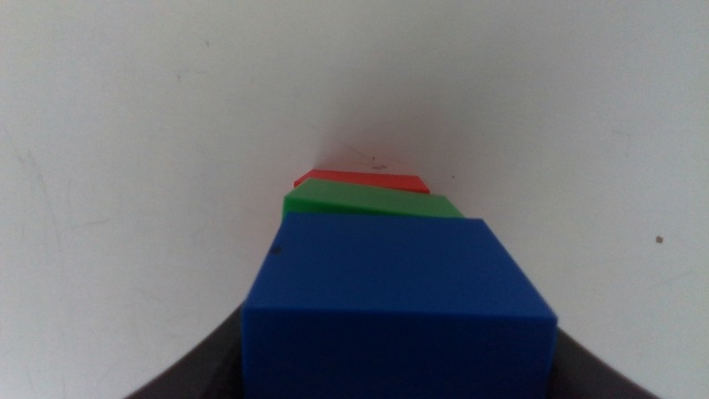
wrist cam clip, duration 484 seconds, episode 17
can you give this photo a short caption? blue, green and red blocks on a white surface
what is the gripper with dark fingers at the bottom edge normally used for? grabbing and holding things
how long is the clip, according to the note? 484 seconds
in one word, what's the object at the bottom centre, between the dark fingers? cube
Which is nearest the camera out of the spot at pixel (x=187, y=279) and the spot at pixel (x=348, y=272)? spot at pixel (x=348, y=272)
